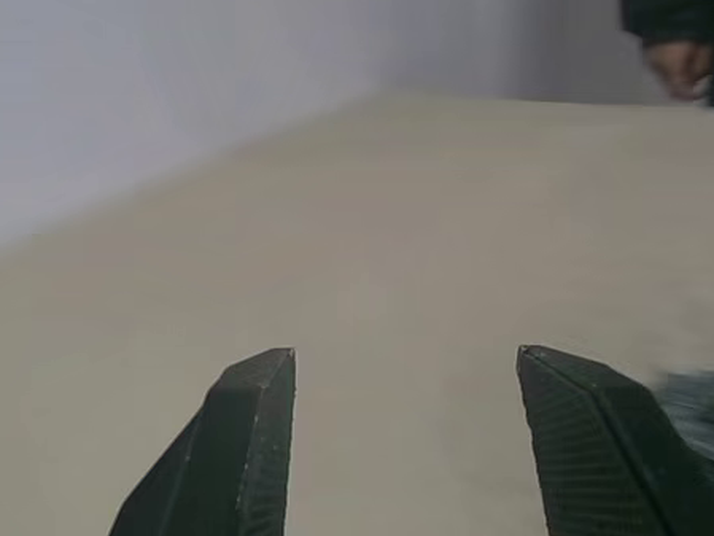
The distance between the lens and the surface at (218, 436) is 6.9 centimeters.
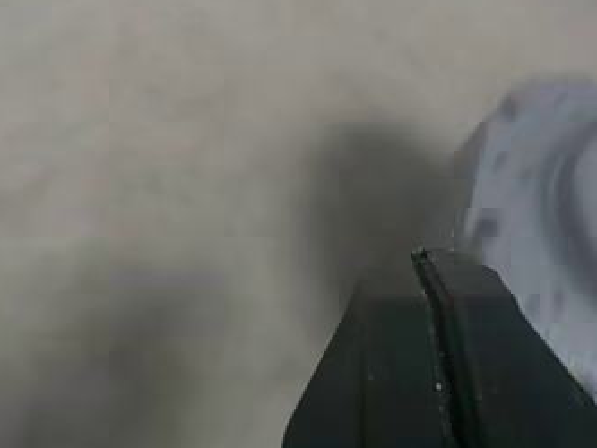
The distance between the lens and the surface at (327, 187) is 19.5 centimeters.
